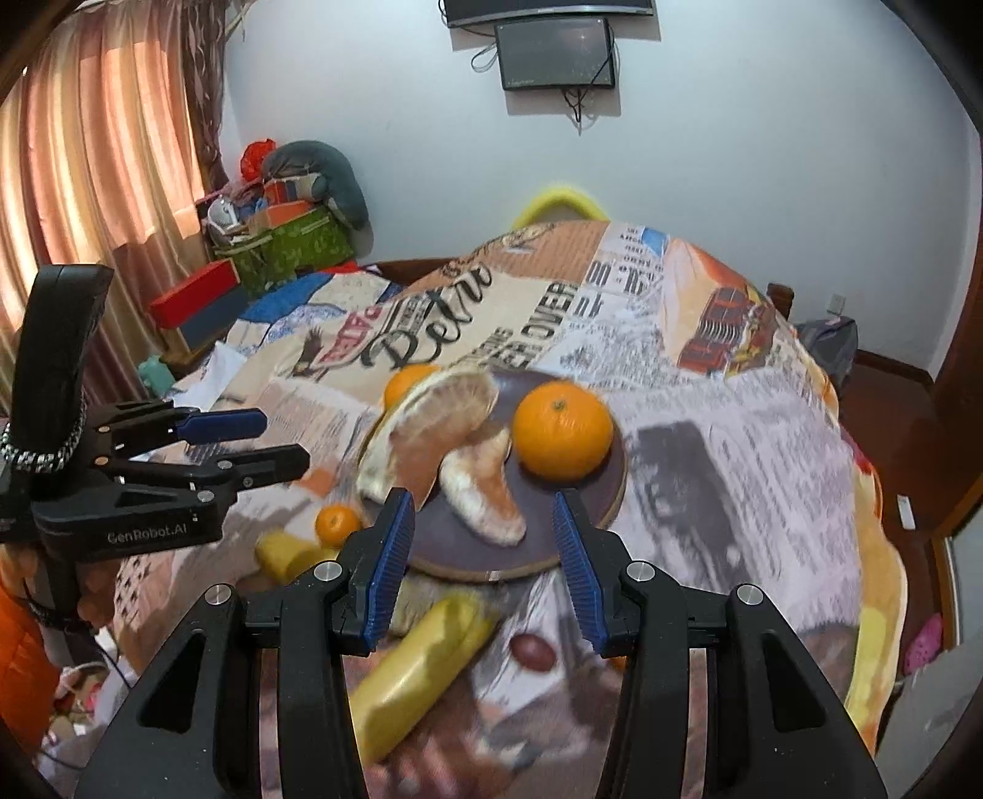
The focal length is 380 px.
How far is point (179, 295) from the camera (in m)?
0.793
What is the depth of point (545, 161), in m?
1.190
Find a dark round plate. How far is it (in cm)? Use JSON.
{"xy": [445, 551], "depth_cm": 21.9}
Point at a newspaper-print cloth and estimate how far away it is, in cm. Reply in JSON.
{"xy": [745, 487], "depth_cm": 23.0}
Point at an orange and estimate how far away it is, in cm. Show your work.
Position in the image: (561, 425)
Opposite edges: (516, 410), (606, 454)
Apparent size = √((606 − 516)² + (454 − 410)²) = 100 px
True size ≈ 6.6 cm
Depth = focal length × true size / apparent size = 380 × 6.6 / 100 = 25.1 cm
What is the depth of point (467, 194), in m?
1.375
